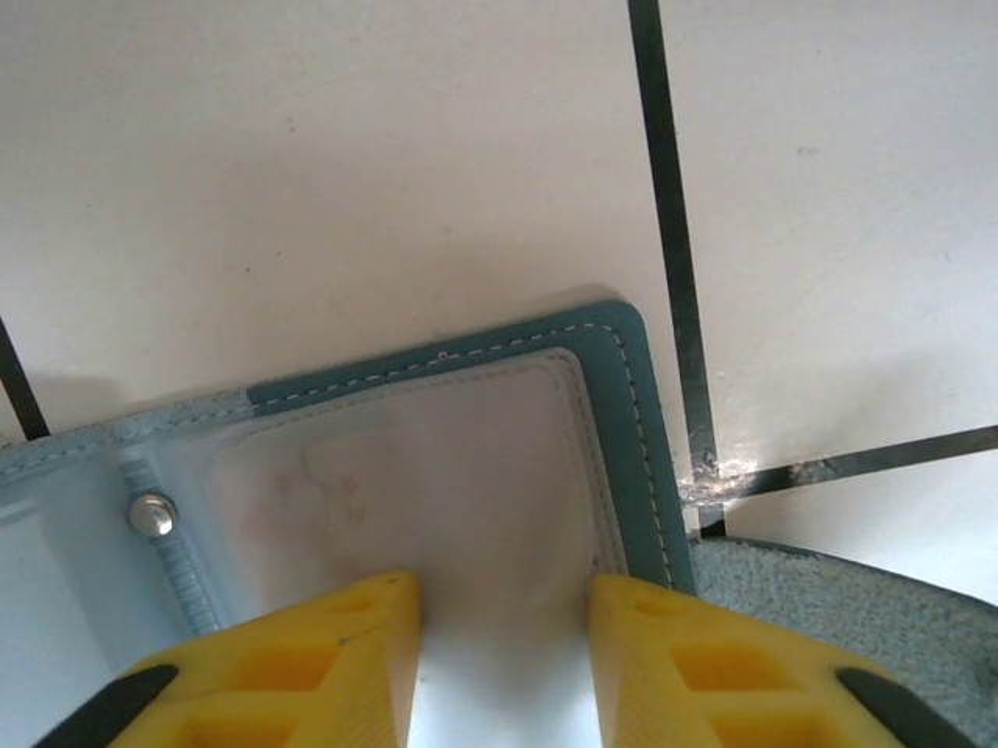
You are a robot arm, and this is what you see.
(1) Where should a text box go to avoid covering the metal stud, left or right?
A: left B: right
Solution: B
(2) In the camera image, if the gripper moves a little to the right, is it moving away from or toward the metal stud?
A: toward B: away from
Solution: B
